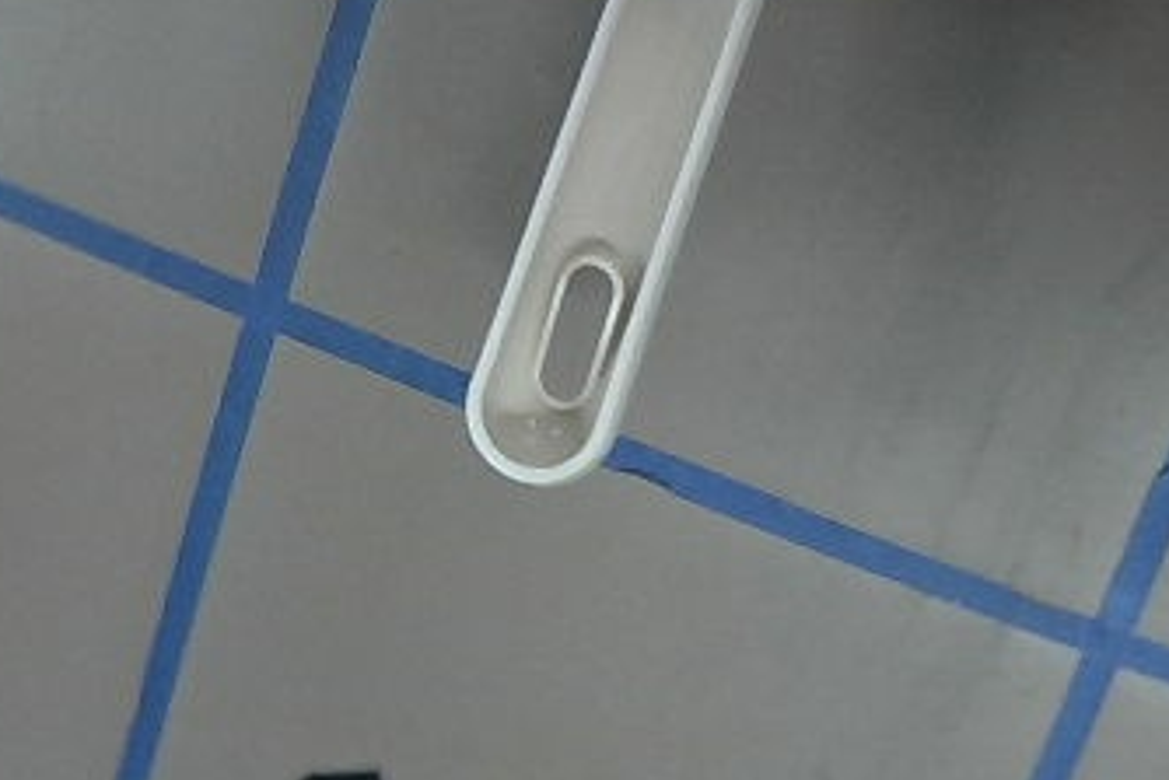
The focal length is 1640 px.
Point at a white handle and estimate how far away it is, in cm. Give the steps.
Position in the image: (642, 61)
Edge pixels: (552, 157), (689, 200)
Size in pixels = √((689 − 552)² + (200 − 157)²) = 144 px
Physical size ≈ 2.9 cm
Distance = focal length × physical size ÷ size in pixels = 1640 × 2.9 ÷ 144 = 33.0 cm
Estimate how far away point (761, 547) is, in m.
0.43
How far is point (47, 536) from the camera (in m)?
0.46
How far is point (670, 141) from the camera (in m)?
0.34
